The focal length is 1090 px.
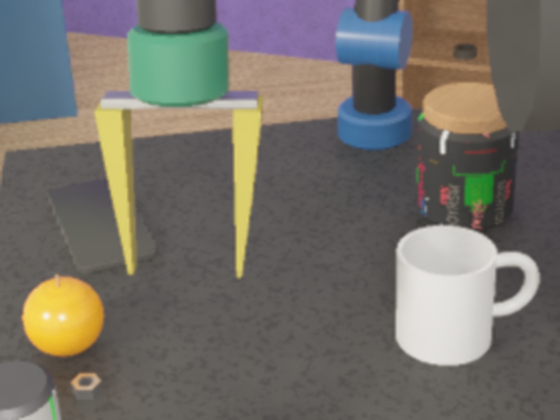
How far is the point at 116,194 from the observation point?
2.306ft

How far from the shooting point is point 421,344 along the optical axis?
2.761 feet

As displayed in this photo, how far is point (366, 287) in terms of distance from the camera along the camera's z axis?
935mm

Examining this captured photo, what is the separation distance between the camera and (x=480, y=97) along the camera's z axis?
0.99 metres

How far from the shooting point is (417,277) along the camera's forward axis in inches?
32.07

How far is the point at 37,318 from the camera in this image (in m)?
0.83
